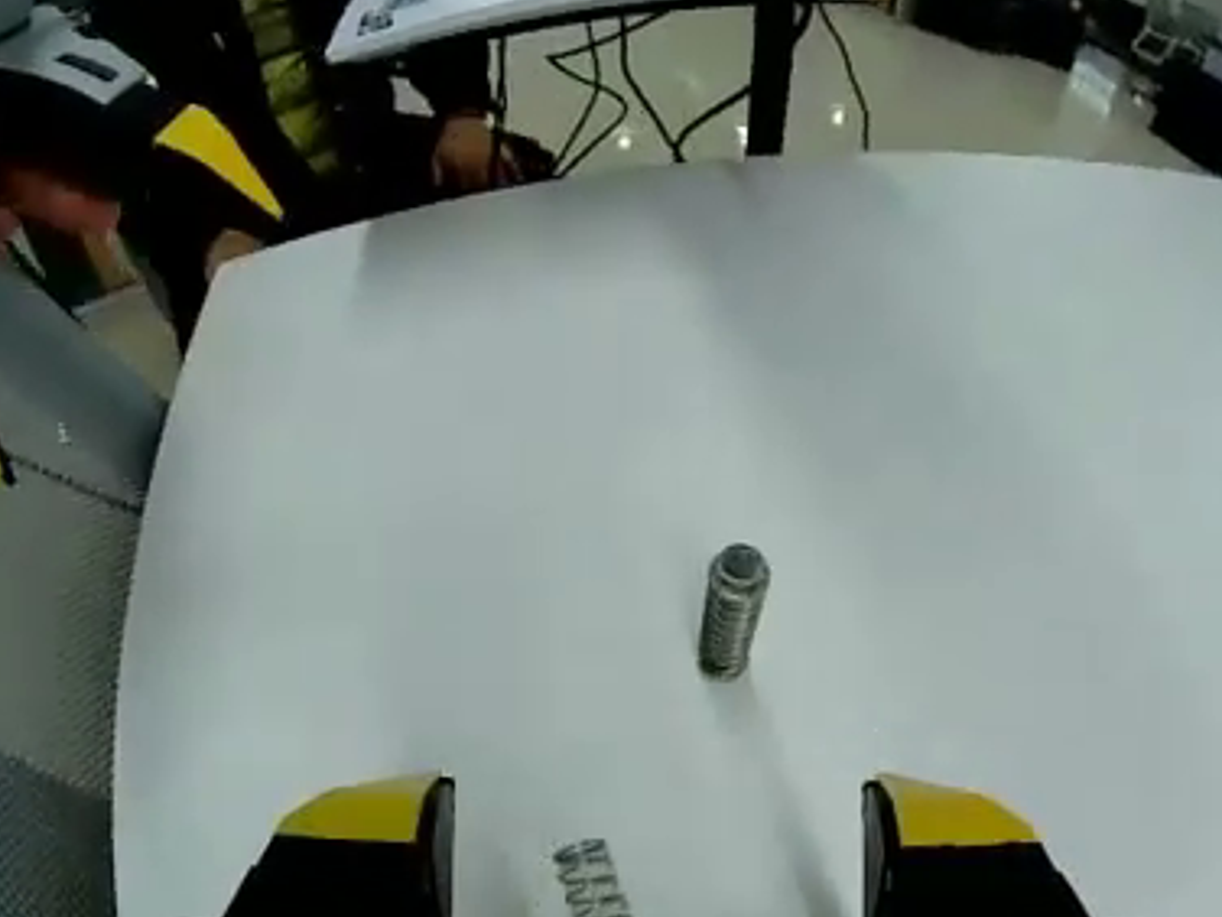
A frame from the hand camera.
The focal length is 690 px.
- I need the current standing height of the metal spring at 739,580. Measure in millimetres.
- I'd say 58 millimetres.
